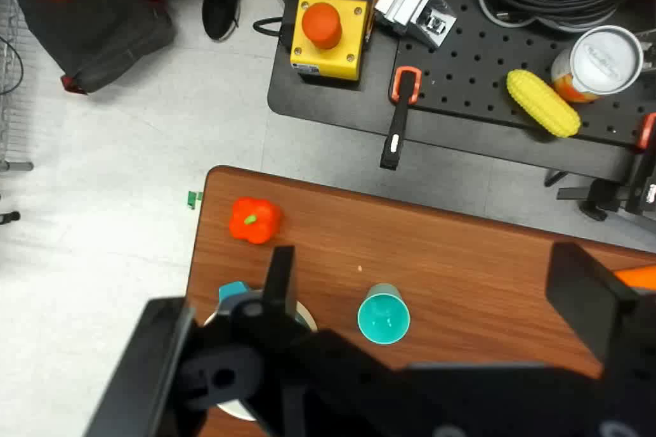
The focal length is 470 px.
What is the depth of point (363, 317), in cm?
45.6
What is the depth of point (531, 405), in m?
0.087
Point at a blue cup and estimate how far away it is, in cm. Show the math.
Pixel: (384, 319)
Edges: (368, 292), (396, 340)
Size in pixels = √((396 − 368)² + (340 − 292)²) = 56 px
Actual size ≈ 5.3 cm
Distance = focal length × actual size ÷ size in pixels = 470 × 5.3 ÷ 56 = 44.5 cm
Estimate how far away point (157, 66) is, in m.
1.285
